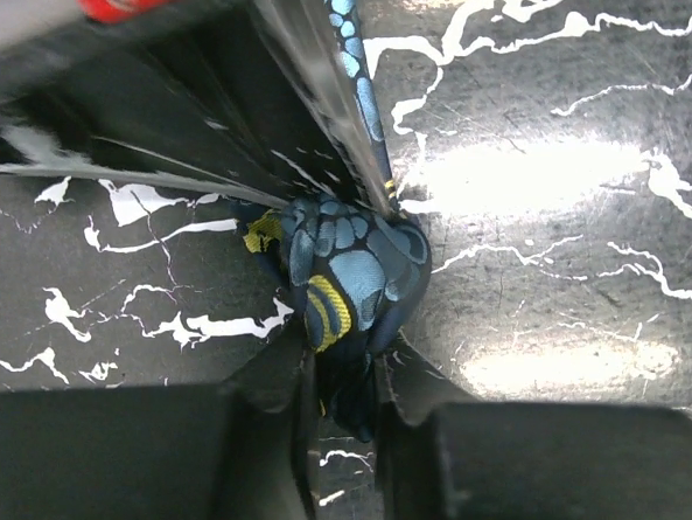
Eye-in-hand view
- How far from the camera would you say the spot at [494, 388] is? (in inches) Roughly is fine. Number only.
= 6
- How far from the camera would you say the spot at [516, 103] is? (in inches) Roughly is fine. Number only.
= 6
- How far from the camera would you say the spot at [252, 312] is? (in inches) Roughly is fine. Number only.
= 6
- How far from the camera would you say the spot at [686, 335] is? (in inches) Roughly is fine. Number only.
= 6
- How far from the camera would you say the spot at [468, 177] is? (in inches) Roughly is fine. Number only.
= 6
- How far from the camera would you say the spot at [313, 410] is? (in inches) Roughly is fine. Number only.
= 4
